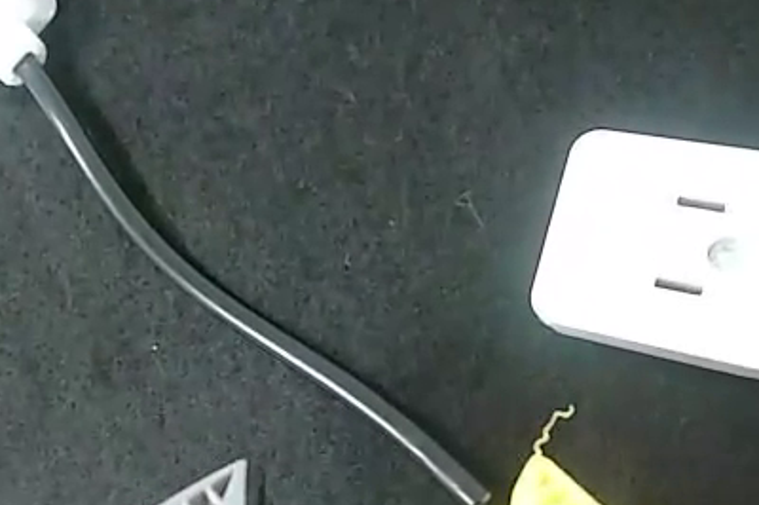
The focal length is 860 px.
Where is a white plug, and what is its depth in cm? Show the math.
Position in the image: (733, 259)
Edge pixels: (718, 368), (757, 151)
Span in the image = sqrt((757 - 718)**2 + (368 - 151)**2) = 220 px
True span ~ 3.2 cm
Distance = focal length * true span / span in the image = 860 * 3.2 / 220 = 12.5 cm
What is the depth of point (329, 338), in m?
0.160
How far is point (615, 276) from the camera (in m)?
0.133
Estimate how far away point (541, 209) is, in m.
0.150
